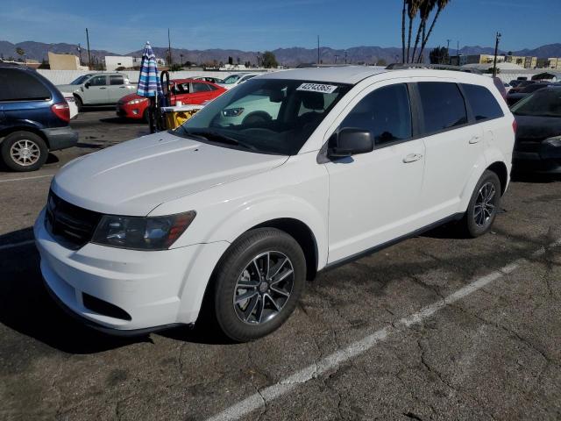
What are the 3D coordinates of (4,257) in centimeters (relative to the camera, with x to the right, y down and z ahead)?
(-258, 44, 423)

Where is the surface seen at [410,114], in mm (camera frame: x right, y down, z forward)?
(1087, -801, 3777)

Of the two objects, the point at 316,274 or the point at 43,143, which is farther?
the point at 43,143

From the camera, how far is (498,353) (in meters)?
2.93

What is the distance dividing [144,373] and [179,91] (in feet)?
46.8

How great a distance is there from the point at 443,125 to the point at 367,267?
1452 millimetres

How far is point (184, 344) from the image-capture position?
9.78 ft

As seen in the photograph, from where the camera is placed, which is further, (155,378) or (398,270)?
(398,270)

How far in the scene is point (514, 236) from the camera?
16.6 ft

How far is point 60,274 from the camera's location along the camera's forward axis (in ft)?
8.81

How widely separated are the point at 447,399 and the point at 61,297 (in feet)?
7.66

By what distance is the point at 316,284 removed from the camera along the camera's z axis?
383 cm

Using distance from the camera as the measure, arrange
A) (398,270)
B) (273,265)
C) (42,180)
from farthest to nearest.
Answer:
1. (42,180)
2. (398,270)
3. (273,265)

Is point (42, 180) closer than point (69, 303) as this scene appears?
No

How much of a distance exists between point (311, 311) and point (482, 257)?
6.82 ft

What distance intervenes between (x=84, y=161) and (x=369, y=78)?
89.2 inches

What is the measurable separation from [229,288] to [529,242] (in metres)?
3.71

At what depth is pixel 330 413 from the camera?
2.40 m

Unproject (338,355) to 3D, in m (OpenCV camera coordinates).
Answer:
(0.37, 0.92, 2.88)

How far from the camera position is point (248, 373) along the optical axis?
2.71 meters

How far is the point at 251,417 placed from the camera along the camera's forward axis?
2.37 m

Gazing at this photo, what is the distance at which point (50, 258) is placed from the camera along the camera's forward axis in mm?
2762

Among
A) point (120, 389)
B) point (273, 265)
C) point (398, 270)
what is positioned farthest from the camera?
point (398, 270)
